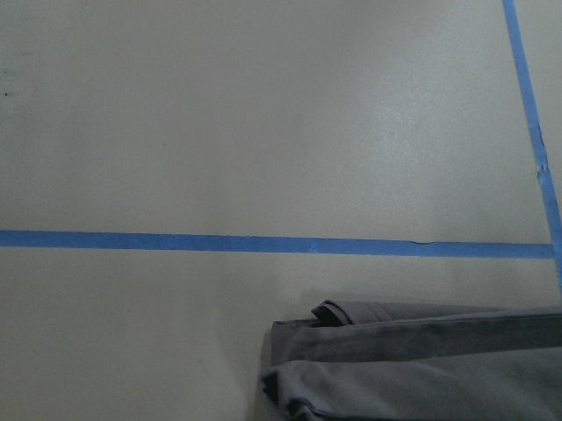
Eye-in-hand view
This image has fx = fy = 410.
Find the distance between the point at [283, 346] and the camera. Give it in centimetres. ~23.9 cm.
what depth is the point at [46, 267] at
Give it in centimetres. ~24.6 cm.
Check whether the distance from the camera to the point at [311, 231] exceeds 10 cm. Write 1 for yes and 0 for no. 1
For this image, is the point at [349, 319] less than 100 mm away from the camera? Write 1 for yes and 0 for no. 0
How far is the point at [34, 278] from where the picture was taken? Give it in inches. ~9.6 in.
